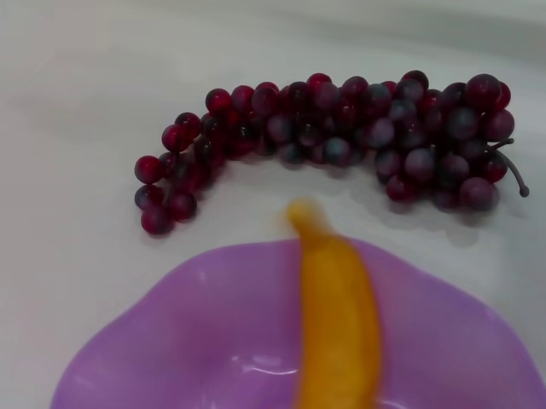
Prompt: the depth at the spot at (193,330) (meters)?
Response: 0.288

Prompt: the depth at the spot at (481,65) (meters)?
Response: 0.438

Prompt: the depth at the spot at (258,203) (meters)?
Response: 0.377

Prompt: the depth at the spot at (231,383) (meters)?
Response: 0.292

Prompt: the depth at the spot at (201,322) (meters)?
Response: 0.289

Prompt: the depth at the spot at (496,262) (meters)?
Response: 0.332

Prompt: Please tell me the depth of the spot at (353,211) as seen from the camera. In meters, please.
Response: 0.364

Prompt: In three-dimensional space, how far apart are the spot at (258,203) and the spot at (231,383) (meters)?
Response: 0.133

